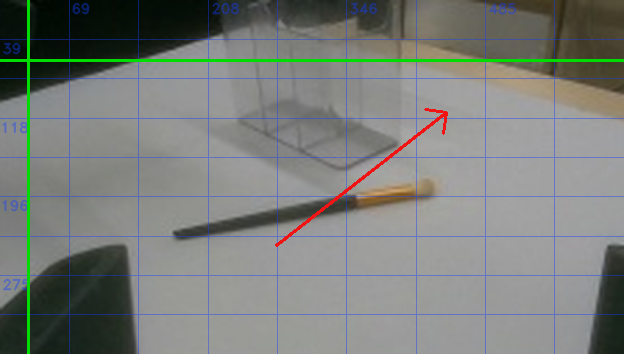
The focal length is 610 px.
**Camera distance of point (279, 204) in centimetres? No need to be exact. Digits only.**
38

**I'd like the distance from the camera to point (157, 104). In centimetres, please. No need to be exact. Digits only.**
53

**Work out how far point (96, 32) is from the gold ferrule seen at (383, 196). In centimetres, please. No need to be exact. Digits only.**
82

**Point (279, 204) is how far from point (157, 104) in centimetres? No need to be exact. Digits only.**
21

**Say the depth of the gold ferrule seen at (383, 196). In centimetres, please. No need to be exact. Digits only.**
37

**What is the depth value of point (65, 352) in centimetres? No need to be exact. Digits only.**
7

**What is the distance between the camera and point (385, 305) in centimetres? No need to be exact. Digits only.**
29

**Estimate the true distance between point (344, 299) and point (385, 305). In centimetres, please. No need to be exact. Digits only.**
2

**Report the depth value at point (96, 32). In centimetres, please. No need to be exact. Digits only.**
104

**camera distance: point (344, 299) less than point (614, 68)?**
yes

